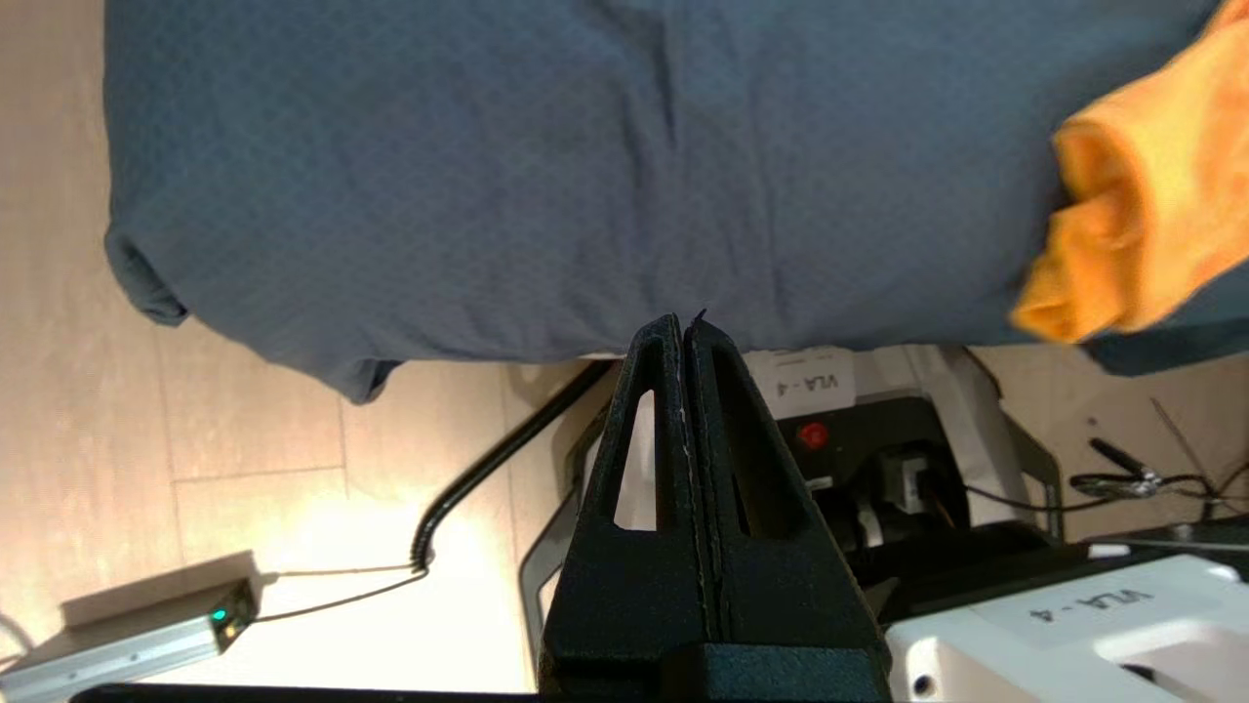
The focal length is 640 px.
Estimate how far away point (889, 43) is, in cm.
25.8
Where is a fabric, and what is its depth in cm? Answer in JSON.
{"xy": [457, 179], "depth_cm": 24.6}
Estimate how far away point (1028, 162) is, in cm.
28.4
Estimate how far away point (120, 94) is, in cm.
23.8
